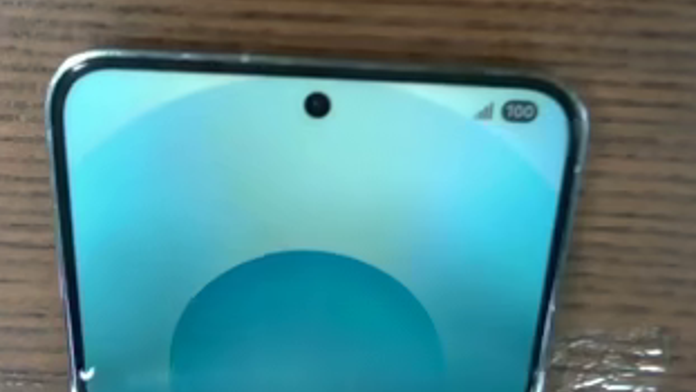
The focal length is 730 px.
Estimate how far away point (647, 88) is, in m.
0.10
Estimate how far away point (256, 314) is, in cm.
10.5
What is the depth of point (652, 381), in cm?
12.1
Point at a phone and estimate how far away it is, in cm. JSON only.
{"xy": [318, 204], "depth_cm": 9.9}
